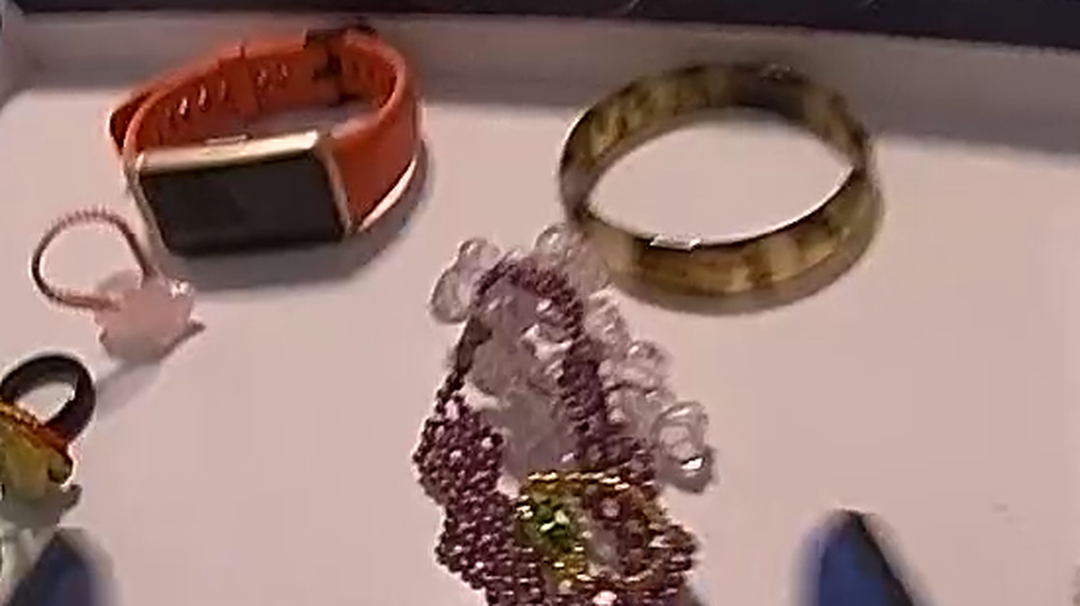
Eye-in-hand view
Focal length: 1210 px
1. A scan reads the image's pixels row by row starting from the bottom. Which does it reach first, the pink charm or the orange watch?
The pink charm
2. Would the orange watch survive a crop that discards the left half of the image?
No
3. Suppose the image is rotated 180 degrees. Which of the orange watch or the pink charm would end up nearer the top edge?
The pink charm
